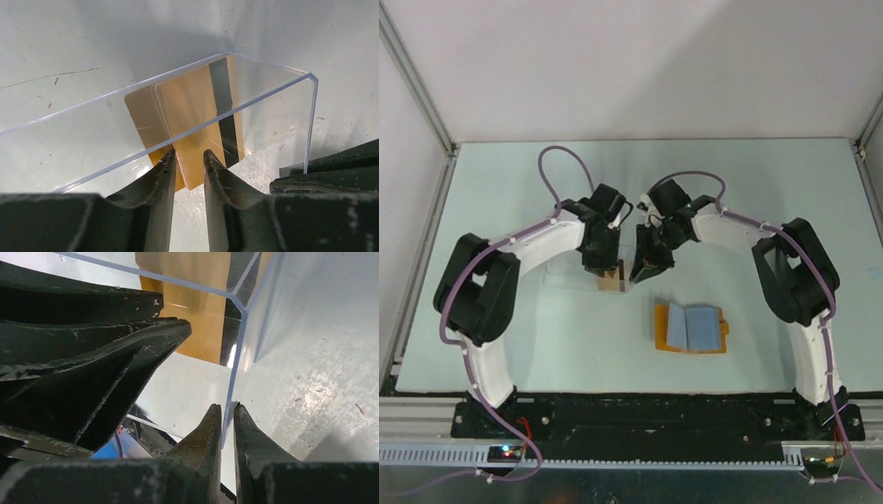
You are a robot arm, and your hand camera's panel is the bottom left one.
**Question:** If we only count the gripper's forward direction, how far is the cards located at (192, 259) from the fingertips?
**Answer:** Around 0.044 m forward.

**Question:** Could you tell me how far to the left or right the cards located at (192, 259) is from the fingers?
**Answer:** Should be 0.017 m left.

